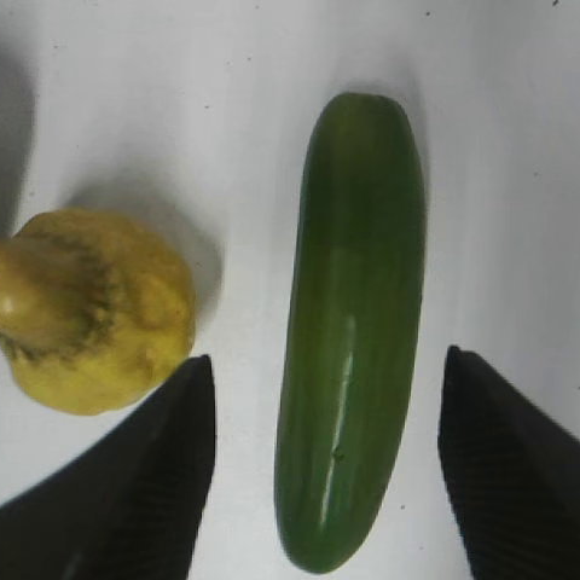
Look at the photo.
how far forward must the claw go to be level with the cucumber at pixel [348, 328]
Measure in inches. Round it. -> Around 3 in to go.
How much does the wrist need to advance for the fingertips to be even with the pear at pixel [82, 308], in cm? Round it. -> Something like 6 cm.
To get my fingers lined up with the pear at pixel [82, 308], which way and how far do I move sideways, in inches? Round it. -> Roughly 3 in to the left.
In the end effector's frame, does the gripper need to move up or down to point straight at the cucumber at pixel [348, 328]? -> It's down.
